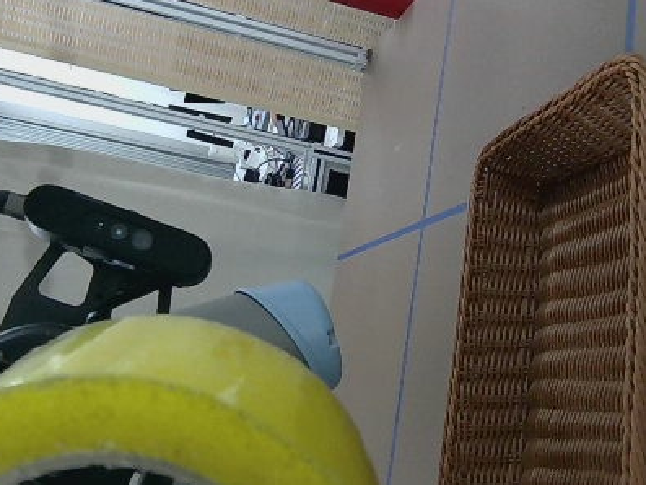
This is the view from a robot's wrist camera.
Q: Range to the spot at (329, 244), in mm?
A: It's about 1946 millimetres away.
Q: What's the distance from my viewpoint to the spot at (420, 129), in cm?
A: Around 106.3 centimetres.
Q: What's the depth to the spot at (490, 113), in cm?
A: It's 84.4 centimetres away.
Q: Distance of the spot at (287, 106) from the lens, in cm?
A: About 193.2 centimetres from the camera.
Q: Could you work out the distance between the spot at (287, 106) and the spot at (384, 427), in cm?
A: I get 113.4 centimetres.
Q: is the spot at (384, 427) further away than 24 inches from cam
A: yes
